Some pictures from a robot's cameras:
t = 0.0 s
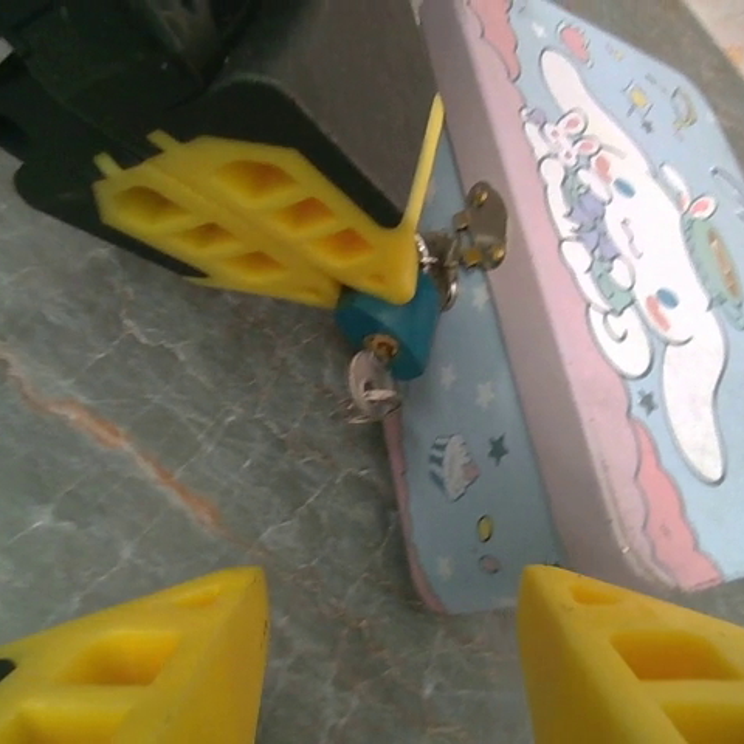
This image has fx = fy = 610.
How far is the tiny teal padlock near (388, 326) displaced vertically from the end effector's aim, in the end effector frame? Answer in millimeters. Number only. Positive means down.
-25
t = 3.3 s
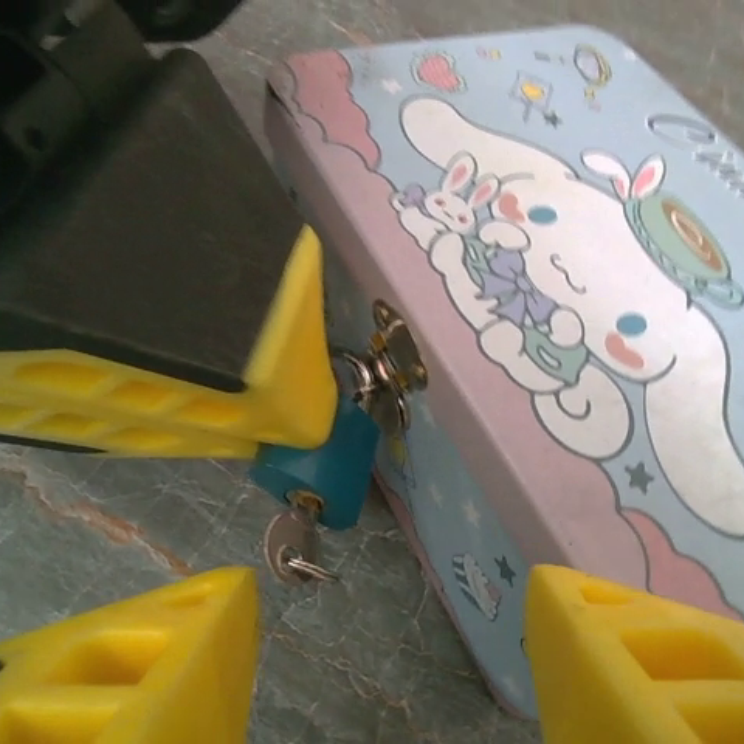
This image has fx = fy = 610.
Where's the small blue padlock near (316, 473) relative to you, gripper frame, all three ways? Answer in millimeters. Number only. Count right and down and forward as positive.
-15, -3, 27
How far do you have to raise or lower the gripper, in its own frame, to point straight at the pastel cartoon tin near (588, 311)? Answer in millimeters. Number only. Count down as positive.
-25
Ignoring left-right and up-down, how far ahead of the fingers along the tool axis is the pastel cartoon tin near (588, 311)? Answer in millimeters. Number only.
58
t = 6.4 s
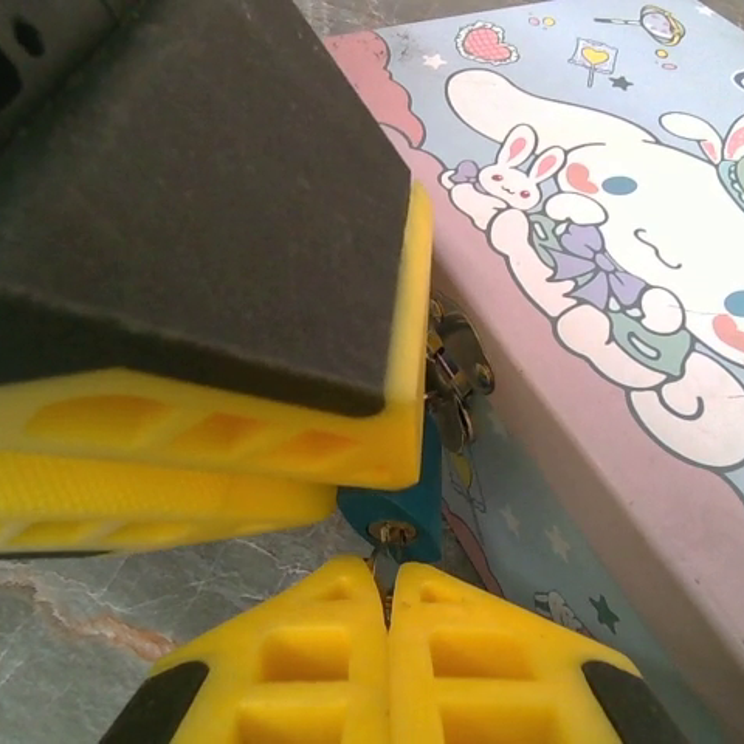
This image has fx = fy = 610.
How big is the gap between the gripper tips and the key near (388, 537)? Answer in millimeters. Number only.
14
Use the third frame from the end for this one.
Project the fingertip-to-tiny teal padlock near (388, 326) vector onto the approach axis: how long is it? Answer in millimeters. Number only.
47
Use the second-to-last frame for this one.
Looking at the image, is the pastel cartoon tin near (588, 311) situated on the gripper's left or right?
right
